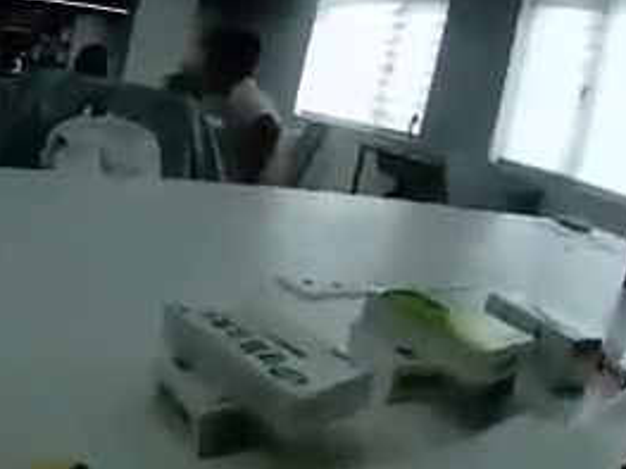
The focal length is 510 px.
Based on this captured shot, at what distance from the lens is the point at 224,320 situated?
12.05 inches

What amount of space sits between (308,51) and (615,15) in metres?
3.054

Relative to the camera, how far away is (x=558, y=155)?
8.837ft

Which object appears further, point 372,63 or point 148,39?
point 148,39

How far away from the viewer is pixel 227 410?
0.262 m

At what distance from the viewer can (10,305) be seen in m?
0.372

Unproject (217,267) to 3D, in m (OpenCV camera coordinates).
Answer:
(-0.110, 0.038, 0.573)

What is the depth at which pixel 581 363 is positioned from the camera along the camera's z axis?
0.405m

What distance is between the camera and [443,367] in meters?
0.349

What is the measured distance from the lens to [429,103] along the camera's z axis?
3465 mm

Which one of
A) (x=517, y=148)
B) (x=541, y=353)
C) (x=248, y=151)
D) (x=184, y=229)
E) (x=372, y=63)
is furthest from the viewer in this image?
(x=372, y=63)

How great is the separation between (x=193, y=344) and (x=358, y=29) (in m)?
4.358

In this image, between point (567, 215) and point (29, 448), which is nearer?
point (29, 448)

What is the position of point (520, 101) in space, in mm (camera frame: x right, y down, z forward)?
(1295, -851, 2914)

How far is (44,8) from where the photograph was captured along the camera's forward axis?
177.29 inches

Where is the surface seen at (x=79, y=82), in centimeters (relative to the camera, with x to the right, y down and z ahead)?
(-59.6, -37.9, 113.5)

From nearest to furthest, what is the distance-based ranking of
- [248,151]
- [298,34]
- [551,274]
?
[551,274], [248,151], [298,34]

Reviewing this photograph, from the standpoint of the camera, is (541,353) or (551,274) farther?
(551,274)

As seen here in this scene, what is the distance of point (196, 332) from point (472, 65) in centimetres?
328.8

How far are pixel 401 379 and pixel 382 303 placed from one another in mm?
67

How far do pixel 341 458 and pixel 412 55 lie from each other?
12.323ft

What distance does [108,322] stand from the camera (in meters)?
0.391

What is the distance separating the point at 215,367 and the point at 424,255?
23.16 inches
